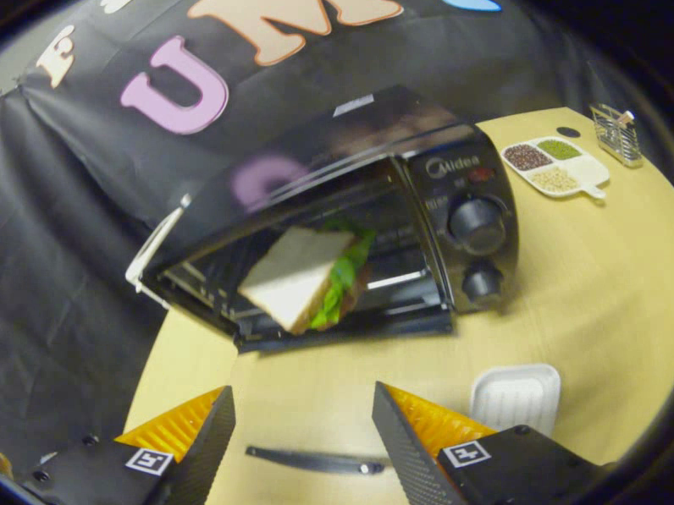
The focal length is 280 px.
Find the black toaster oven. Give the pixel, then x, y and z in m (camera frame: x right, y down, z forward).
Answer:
(476, 219), at (0.077, -0.022, 0.139)

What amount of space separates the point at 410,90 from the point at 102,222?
101.0 cm

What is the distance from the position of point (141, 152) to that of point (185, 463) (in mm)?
884

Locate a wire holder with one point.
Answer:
(615, 133)

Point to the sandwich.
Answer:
(294,274)

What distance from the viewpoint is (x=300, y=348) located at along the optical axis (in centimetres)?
31.6

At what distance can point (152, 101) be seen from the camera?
1.642 ft

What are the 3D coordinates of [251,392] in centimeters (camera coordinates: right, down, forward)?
(-10.4, 19.9, 29.4)

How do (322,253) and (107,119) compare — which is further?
(107,119)

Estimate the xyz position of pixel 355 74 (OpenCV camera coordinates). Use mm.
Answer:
(52, -432, 468)

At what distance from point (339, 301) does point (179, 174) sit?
2.361 feet

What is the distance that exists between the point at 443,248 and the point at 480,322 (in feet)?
0.41

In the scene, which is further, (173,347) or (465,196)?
(173,347)

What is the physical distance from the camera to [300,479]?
180 millimetres

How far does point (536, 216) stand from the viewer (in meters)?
0.29

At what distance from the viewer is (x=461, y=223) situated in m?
0.15

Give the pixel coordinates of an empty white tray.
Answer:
(516,395)

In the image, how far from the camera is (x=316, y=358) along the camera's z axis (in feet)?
0.97

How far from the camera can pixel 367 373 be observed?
10.00 inches

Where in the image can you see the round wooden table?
[611, 304]

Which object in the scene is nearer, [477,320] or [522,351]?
[522,351]

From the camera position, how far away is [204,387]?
330 millimetres
